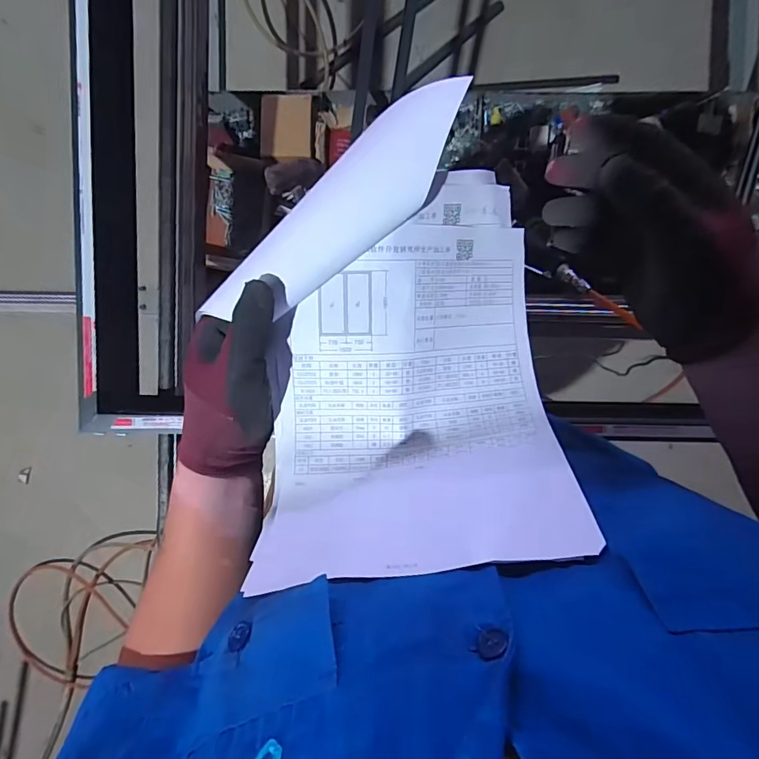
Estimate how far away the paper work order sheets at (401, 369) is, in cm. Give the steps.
Opposite edges: (430, 83), (560, 561)
Physical size ≈ 34.1 cm
Apparent size = √((560 - 430)² + (561 - 83)²) = 495 px
Focal length ≈ 460 px
Depth = focal length × physical size / apparent size = 460 × 34.1 / 495 = 31.7 cm
